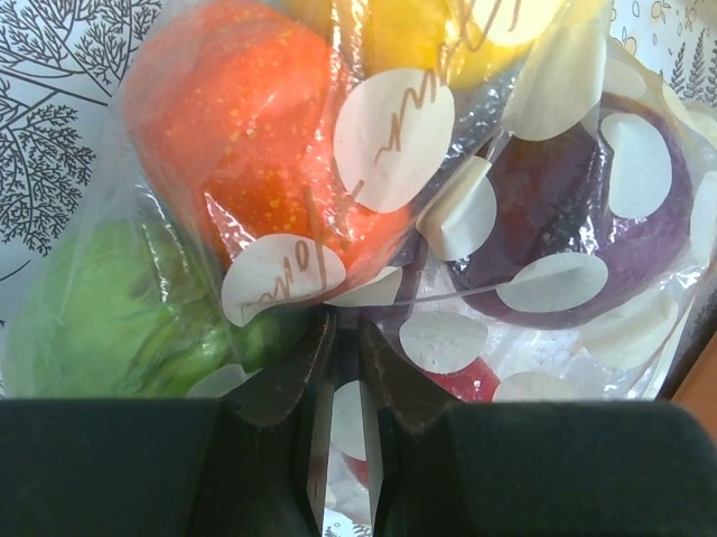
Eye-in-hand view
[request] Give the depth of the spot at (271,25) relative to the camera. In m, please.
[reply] 0.106 metres.
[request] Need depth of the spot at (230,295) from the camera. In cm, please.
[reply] 11.0 centimetres.
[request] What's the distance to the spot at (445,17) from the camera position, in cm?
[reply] 10.3 centimetres.
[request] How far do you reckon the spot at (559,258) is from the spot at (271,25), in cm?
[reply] 9.8 centimetres.
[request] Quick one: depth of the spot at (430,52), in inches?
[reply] 4.1 inches.
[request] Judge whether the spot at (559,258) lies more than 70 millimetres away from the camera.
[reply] Yep.
